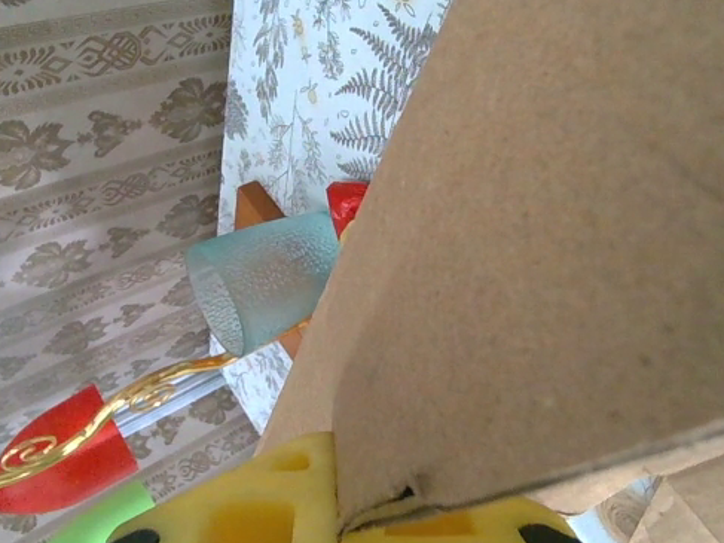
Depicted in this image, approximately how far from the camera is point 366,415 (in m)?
0.088

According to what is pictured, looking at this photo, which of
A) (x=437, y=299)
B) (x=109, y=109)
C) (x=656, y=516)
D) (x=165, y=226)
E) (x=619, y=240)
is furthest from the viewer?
(x=165, y=226)

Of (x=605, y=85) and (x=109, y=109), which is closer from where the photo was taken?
(x=605, y=85)

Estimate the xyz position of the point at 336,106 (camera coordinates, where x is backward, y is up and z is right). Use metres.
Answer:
(-0.347, 0.100, -0.015)

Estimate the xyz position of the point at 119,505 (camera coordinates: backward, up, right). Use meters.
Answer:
(-0.391, -0.158, -0.165)

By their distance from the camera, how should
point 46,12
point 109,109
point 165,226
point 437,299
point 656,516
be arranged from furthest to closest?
point 165,226 > point 109,109 > point 46,12 > point 656,516 > point 437,299

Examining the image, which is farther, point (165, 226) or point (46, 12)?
point (165, 226)

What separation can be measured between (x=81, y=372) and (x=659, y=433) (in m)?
0.748

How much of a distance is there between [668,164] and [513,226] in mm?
19

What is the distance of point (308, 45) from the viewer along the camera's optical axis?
0.344 metres

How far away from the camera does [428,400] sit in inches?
2.96

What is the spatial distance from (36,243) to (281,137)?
0.244m

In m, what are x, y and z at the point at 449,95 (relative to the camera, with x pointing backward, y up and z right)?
(-0.089, 0.027, 0.014)

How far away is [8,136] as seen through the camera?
386mm

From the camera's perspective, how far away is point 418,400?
77 mm

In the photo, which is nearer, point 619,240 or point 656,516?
point 619,240

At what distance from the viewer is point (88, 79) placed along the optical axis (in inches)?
15.36

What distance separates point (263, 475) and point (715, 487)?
0.228m

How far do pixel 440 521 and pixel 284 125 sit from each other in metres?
0.365

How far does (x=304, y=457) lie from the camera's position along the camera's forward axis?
83 mm

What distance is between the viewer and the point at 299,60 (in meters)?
0.358

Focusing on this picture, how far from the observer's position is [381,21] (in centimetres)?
28.8

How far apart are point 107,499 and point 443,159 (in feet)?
1.325
